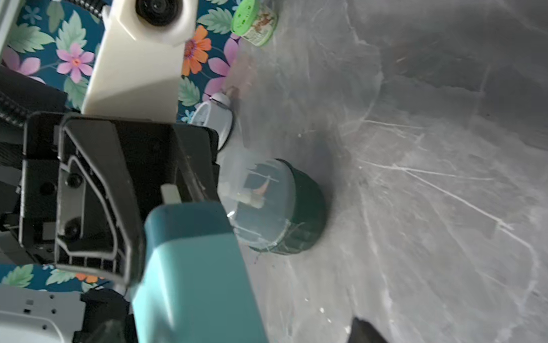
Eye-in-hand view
Query: How far is the point at column 29, row 21 from me, looking through this camera in millimeters?
Result: 536
Query: What's the distance from my viewpoint to the point at column 397, row 147 in millimeters?
Result: 327
Query: Given the point at column 536, row 211 and the point at column 211, row 330, return the one closer to the camera.
Result: point at column 211, row 330
Query: What distance separates the point at column 127, row 129 from the camera in millimeters?
Result: 153
Query: Is the point at column 509, row 29 less than 200 millimetres away from where the picture was taken? Answer yes or no.
Result: no
